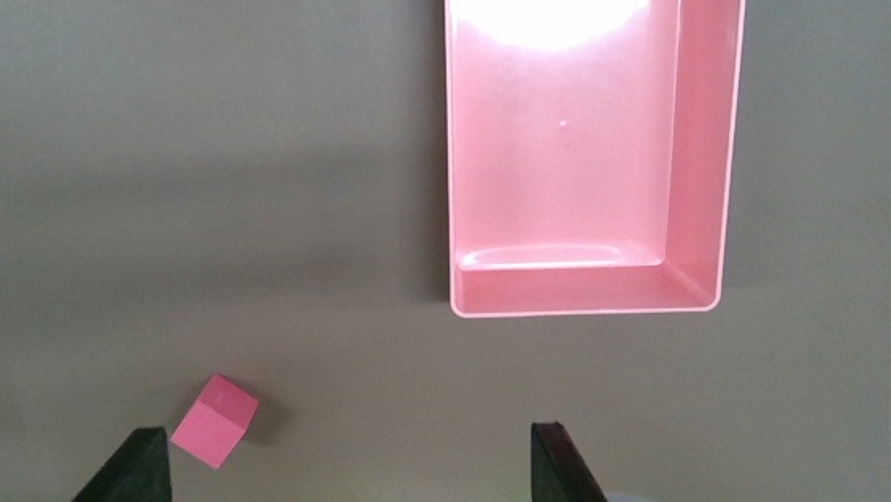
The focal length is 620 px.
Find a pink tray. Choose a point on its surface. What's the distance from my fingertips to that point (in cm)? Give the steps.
Where the fingertips would meet: at (350, 433), depth ≈ 16.4 cm
Pink tray: at (594, 46), depth ≈ 59.5 cm
Forward = object depth - fingertip depth = 59.5 - 16.4 = 43.1 cm
Right of the fingertips ≈ 20.9 cm
Down from the fingertips ≈ -21.7 cm
Distance = sqrt(forward^2 + right^2 + down^2) = sqrt(43.1^2 + 20.9^2 + (-21.7)^2) = 52.6 cm
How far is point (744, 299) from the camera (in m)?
0.653
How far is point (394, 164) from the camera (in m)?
0.632
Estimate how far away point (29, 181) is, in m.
0.650
